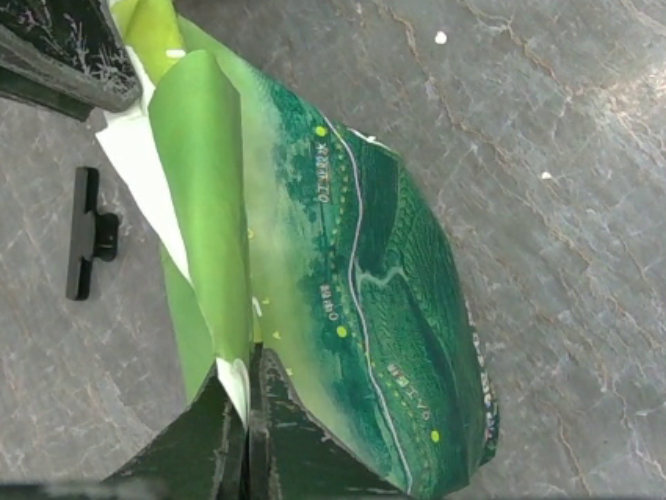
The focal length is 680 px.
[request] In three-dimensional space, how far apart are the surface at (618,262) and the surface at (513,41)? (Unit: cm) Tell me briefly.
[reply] The real-world distance between the surface at (618,262) and the surface at (513,41) is approximately 12.9 centimeters.
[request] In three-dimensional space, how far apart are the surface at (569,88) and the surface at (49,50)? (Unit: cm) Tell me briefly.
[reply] The real-world distance between the surface at (569,88) and the surface at (49,50) is approximately 27.5 centimeters.
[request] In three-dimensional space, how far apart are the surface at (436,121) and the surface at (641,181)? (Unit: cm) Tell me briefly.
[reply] The real-world distance between the surface at (436,121) and the surface at (641,181) is approximately 11.0 centimeters.
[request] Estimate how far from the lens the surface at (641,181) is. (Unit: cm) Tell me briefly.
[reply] The surface at (641,181) sits 35.5 centimeters from the camera.
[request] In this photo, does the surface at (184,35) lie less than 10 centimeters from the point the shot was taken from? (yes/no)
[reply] No.
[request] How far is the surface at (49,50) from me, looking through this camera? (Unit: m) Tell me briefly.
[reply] In camera coordinates, the surface at (49,50) has a depth of 0.182 meters.
